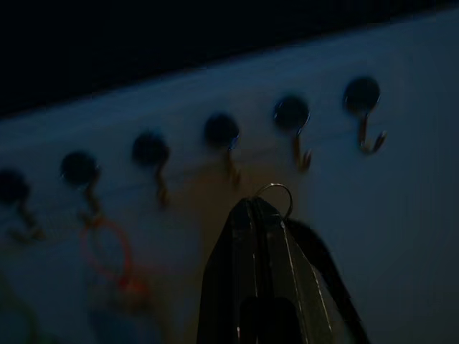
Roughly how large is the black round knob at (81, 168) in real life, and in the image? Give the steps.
Real span ~ 2.0 cm
Endpoints: (61, 168), (97, 168)
Apparent span = 97 - 61 = 36 px
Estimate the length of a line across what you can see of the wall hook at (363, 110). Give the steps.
Real span ~ 4.2 cm
Endpoints: (358, 78), (371, 153)
Apparent span = sqrt((371 - 358)**2 + (153 - 78)**2) = 76 px
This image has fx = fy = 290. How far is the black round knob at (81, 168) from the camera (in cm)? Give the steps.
Depth = focal length * real span / apparent span = 290 * 2.0 / 36 = 16.1 cm
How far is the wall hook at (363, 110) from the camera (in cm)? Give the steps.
Depth = focal length * real span / apparent span = 290 * 4.2 / 76 = 16.0 cm
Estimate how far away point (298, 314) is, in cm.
6.5
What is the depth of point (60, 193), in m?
0.160
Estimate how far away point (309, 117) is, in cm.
16.0
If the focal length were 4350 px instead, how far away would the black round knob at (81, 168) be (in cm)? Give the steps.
Depth = focal length * real span / apparent span = 4350 * 2.0 / 36 = 241.7 cm
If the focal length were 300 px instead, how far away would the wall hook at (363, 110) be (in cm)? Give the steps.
Depth = focal length * real span / apparent span = 300 * 4.2 / 76 = 16.6 cm
